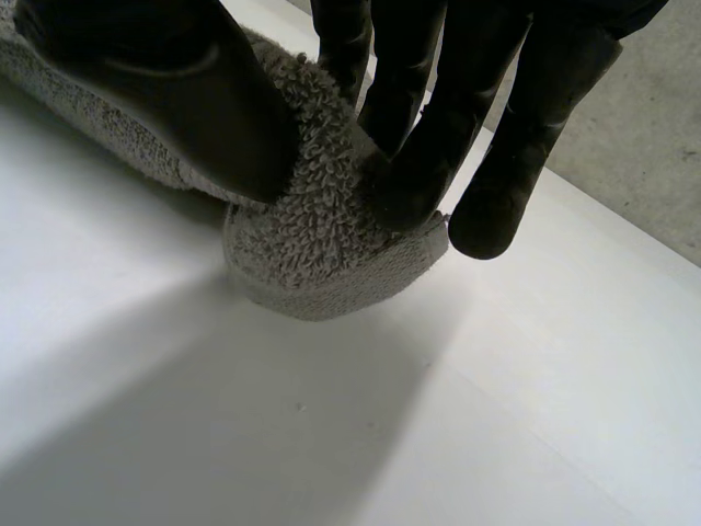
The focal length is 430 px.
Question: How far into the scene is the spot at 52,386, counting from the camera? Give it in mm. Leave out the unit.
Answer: 114

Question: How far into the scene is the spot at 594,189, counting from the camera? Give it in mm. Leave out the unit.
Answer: 609

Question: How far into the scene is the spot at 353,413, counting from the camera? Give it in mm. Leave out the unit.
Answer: 145

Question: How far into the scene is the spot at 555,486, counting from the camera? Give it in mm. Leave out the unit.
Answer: 159

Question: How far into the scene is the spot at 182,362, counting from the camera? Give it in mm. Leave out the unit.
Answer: 132

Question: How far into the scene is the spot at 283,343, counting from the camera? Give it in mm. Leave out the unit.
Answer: 153

